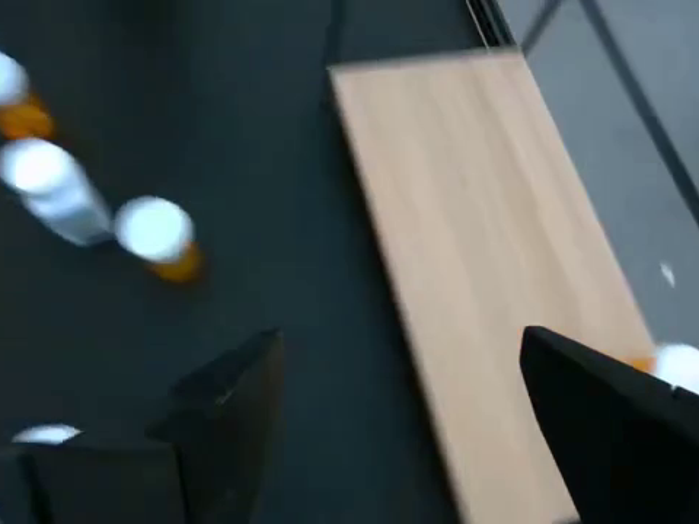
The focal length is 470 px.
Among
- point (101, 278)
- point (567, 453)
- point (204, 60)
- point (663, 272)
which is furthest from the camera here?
point (663, 272)

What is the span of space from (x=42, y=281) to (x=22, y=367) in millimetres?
68

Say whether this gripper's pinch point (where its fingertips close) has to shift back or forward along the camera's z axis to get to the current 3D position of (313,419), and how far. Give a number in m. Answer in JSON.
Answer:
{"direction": "forward", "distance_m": 0.261}

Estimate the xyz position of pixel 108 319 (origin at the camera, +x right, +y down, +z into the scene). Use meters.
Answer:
(-0.191, 0.046, 0.374)

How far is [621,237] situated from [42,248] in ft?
5.053

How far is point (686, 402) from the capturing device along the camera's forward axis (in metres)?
0.067

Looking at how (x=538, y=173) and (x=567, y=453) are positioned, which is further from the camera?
(x=538, y=173)

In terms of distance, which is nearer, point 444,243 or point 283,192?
point 444,243

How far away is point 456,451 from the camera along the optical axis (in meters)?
0.331

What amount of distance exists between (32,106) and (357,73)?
275 millimetres

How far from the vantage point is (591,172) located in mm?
1535

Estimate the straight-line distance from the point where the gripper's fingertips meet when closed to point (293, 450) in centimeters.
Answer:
28.5

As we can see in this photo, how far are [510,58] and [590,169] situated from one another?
125.3cm

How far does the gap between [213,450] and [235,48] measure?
1.599 feet

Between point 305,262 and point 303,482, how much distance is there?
0.576 feet

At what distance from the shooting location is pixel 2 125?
1.284 feet

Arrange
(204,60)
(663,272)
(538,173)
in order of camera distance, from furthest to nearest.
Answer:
(663,272), (204,60), (538,173)

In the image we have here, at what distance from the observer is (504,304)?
0.374 m

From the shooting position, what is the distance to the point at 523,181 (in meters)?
0.415

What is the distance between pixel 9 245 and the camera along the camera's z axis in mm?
384

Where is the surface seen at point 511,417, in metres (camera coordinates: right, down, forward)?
(0.120, 0.114, 0.344)

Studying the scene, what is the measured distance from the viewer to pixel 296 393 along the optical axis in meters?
0.374

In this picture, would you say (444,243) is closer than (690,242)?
Yes

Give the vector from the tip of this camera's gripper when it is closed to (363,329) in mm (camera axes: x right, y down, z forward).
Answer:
(0, 38, 290)

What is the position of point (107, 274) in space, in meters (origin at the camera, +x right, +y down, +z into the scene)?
(-0.198, 0.010, 0.386)

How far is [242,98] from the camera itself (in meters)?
0.460

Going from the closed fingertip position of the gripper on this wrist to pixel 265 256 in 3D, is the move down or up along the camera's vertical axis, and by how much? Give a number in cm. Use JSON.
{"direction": "up", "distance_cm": 2.3}
